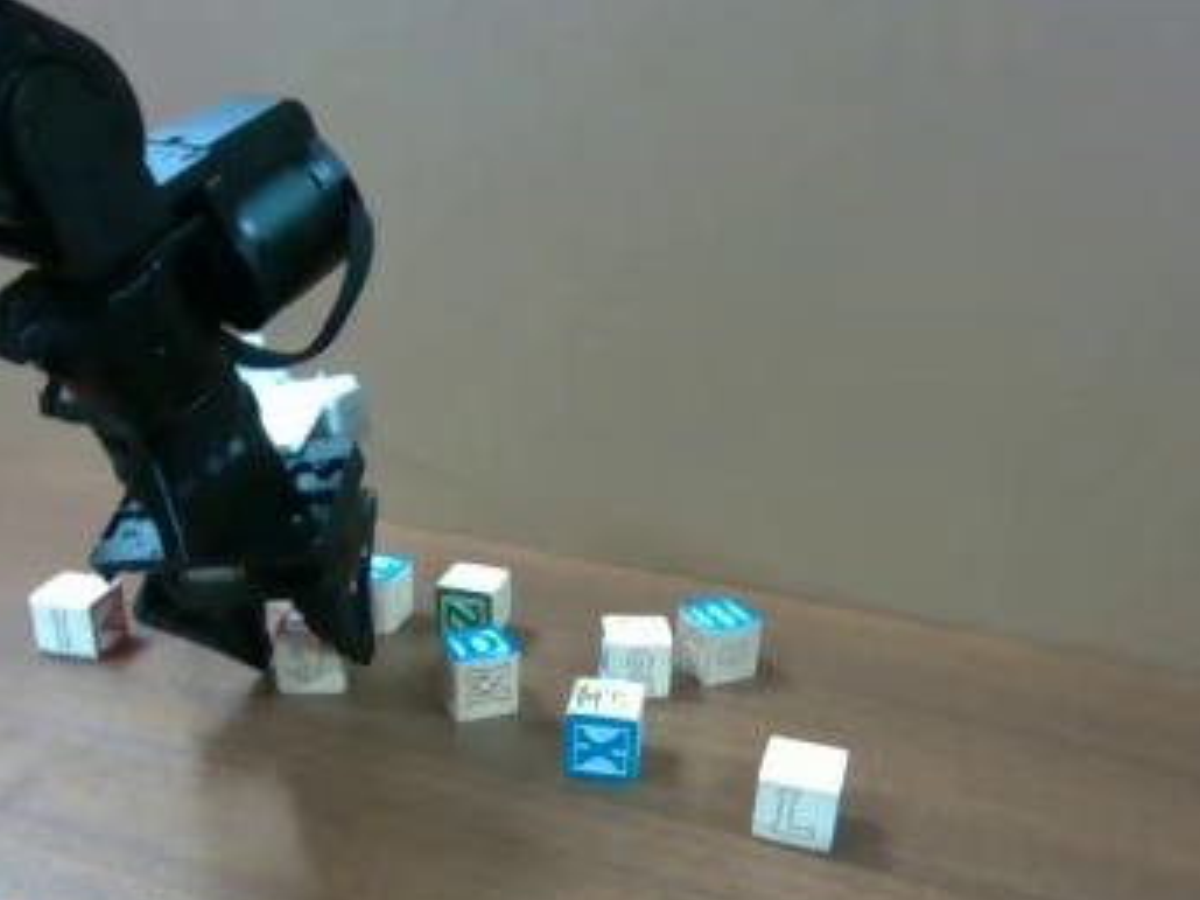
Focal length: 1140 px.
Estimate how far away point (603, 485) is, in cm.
65.5
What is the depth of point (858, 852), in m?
0.428
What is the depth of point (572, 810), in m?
0.444
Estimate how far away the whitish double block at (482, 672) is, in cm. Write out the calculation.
True span ≈ 3.9 cm
Edge pixels: (480, 628), (485, 715)
Span in the image = √((485 − 480)² + (715 − 628)²) = 87 px
Distance = focal length × true span / span in the image = 1140 × 3.9 / 87 = 51.1 cm
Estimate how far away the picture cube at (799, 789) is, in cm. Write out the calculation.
True span ≈ 3.8 cm
Edge pixels: (789, 842), (809, 742)
Span in the image = √((809 − 789)² + (842 − 742)²) = 102 px
Distance = focal length × true span / span in the image = 1140 × 3.8 / 102 = 42.5 cm
